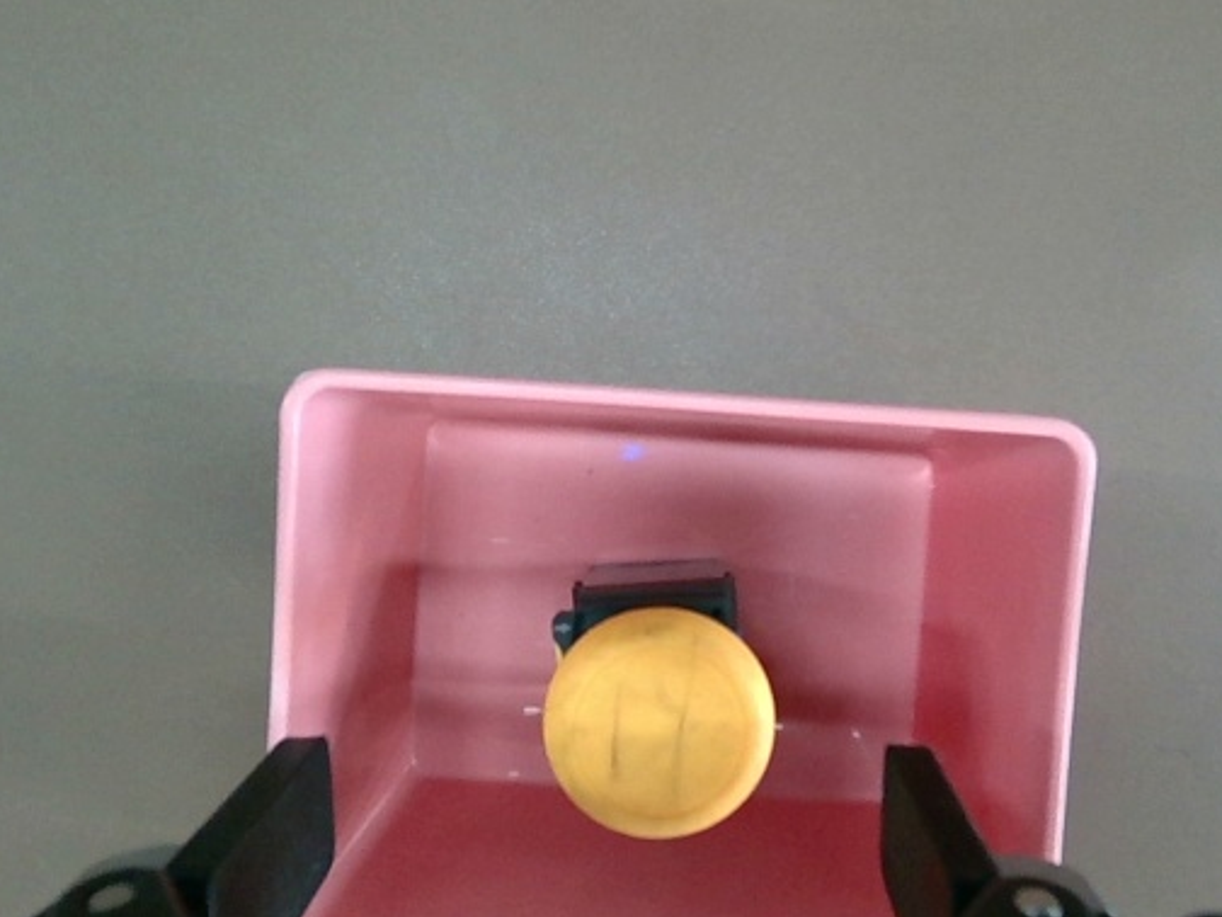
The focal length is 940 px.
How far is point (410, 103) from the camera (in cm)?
23.1
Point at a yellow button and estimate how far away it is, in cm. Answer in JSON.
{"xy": [658, 714], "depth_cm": 15.2}
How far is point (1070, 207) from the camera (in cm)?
23.7
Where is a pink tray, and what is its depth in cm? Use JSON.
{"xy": [900, 544], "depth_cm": 23.7}
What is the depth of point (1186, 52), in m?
0.236
